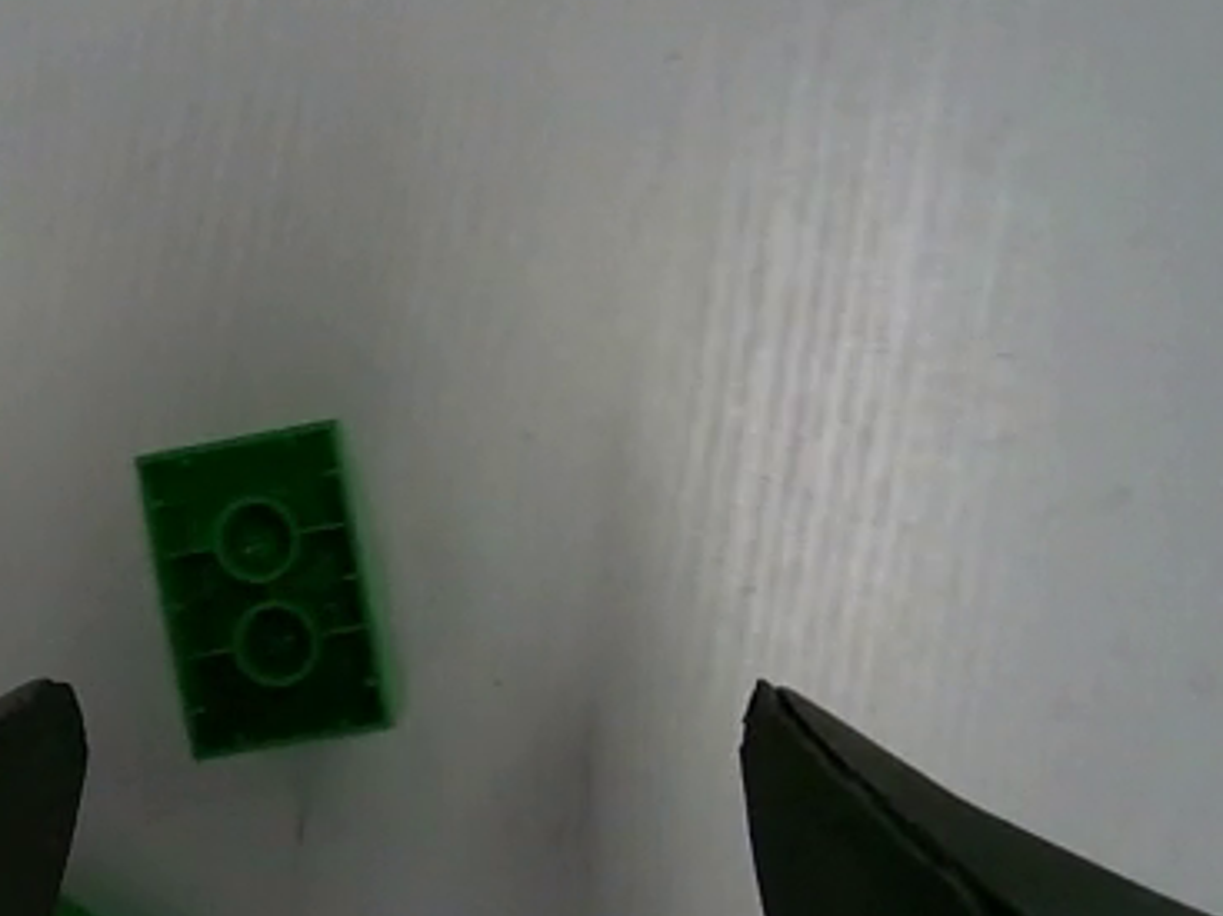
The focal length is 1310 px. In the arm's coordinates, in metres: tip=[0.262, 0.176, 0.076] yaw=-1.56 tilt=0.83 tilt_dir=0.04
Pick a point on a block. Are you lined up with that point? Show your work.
Block: at (271, 591)
Going straight down, the gripper lands at: (442, 646)
Gap right in the picture ≈ -0.025 m
Gap up in the picture ≈ 0.011 m
Picture right, in the arm's axes = (cos(yaw), sin(yaw)) = (cos(-1.56), sin(-1.56)) = (0.011, -1.000)
Picture up, in the arm's axes = (-sin(yaw), cos(yaw)) = (1.000, 0.011)
Move = gap right × picture right + gap up × picture up = -0.025 × (0.011, -1.000) + 0.011 × (1.000, 0.011) = (0.011, 0.025) m
Goal = tip + move = (0.262, 0.176) + (0.011, 0.025) = (0.273, 0.201) m
Distance to move = √(0.011² + 0.025²) = 0.027 m
Lined up (within 0.02 m)? 0.027 ≥ 0.02, so no
